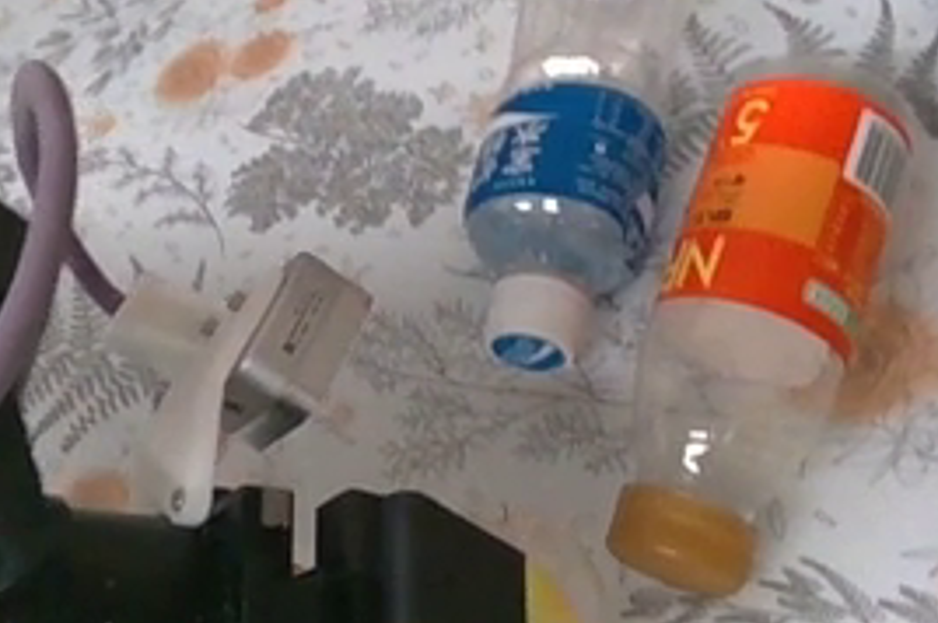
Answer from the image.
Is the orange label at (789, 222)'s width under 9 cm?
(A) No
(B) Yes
B

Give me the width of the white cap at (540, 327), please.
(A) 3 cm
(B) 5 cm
A

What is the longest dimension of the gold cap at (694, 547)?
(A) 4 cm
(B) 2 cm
A

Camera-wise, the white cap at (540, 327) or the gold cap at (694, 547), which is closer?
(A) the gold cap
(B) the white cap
A

